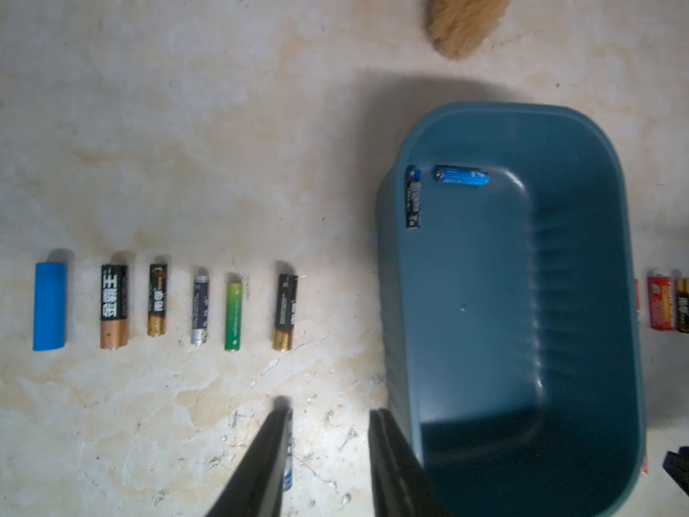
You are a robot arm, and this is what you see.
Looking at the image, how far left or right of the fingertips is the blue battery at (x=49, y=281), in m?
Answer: It's 0.169 metres left.
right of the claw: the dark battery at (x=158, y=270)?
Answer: no
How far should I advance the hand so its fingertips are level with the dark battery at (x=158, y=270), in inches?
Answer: About 3.9 inches along the axis.
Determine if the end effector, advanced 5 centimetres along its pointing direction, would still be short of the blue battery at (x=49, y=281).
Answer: yes
